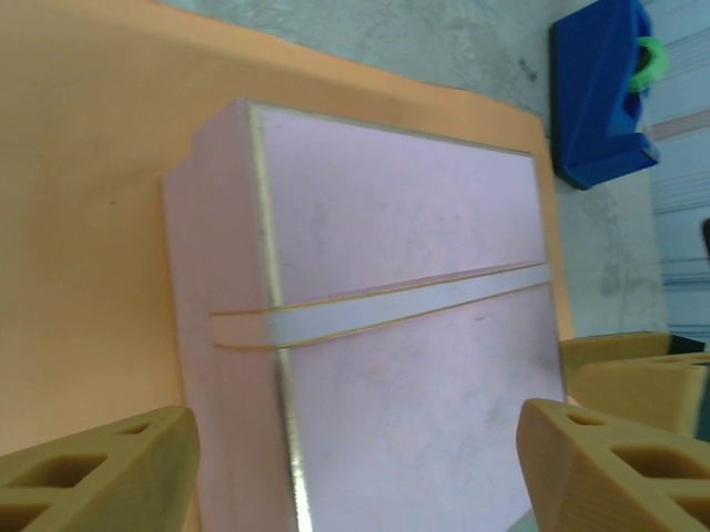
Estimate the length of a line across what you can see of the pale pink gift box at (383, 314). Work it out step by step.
Physical size ~ 15.7 cm
Endpoints: (178, 335), (550, 298)
Apparent size = sqrt((550 - 178)**2 + (335 - 298)**2) = 374 px
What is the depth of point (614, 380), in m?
0.16
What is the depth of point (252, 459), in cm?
11.8
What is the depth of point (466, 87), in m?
0.30
